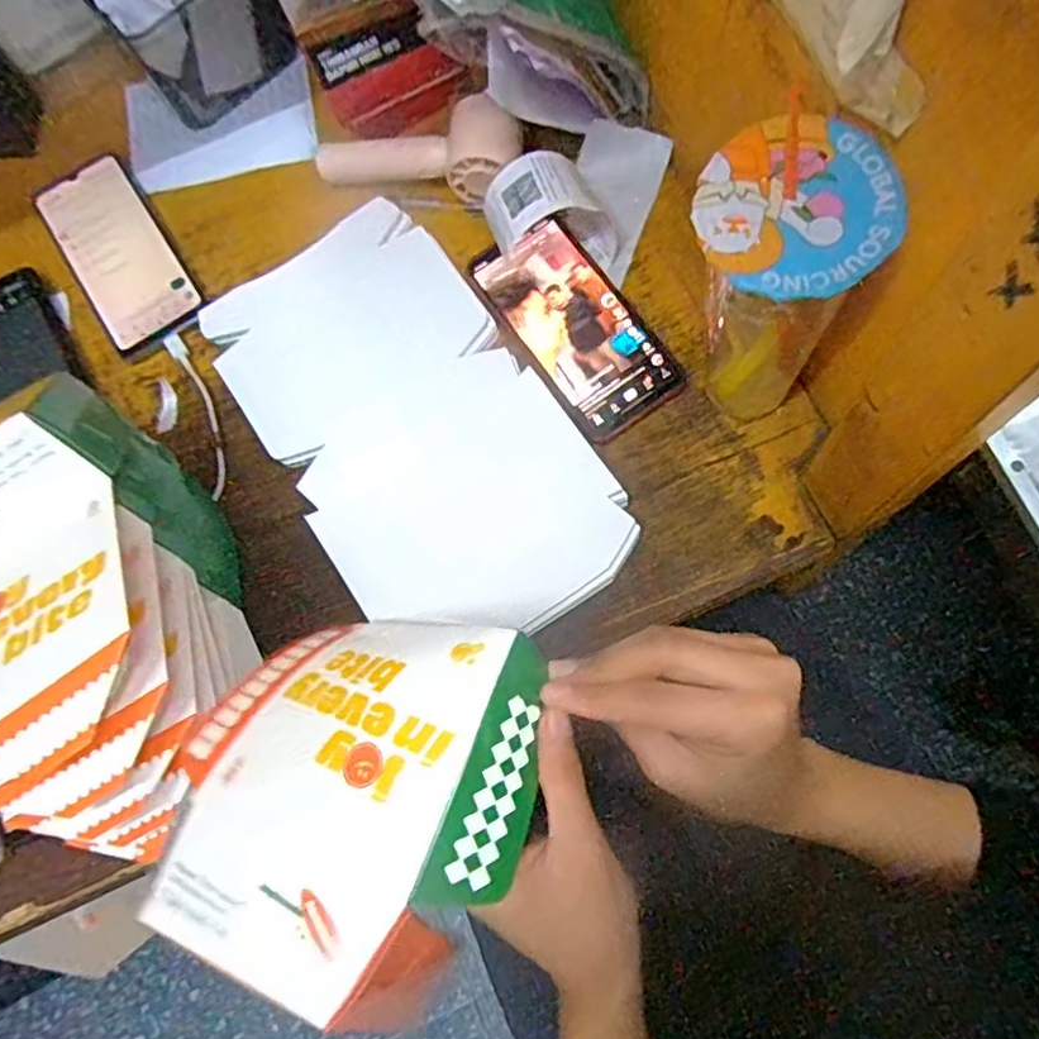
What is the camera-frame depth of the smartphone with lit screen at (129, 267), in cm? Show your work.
Edges: (72, 175), (164, 333)
Real span across the view ~ 13.7 cm
Span in pixels = sqrt((164 - 72)**2 + (333 - 175)**2) = 183 px
Focal length ~ 730 px
Distance = focal length * real span / span in pixels = 730 * 13.7 / 183 = 54.7 cm
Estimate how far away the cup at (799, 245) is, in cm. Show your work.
Edges: (887, 150), (709, 389)
Real span across the view ~ 16.7 cm
Span in pixels = sqrt((887 - 709)**2 + (389 - 150)**2) = 298 px
Distance = focal length * real span / span in pixels = 730 * 16.7 / 298 = 40.9 cm
